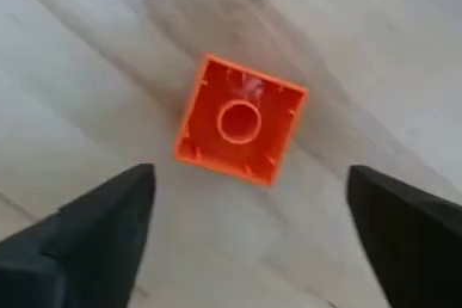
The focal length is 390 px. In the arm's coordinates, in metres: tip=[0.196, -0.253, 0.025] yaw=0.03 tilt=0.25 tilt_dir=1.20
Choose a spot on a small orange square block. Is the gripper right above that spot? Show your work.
Small orange square block: at (239, 122)
Spot straight below the gripper: (245, 166)
Error right in the picture ≈ -0.002 m
Error up in the picture ≈ 0.014 m
Picture right, in the arm's axes = (cos(yaw), sin(yaw)) = (cos(0.03), sin(0.03)) = (1.000, 0.030)
Picture up, in the arm's axes = (-sin(yaw), cos(yaw)) = (-0.030, 1.000)
Move = error right · picture right + error up · picture up = -0.002 · (1.000, 0.030) + 0.014 · (-0.030, 1.000) = (-0.002, 0.014) m
Target = tip + move = (0.196, -0.253) + (-0.002, 0.014) = (0.194, -0.239) m
Length of the move = √((-0.002)² + 0.014²) = 0.014 m
Lined up (within 0.02 m)? 0.014 < 0.02, so yes
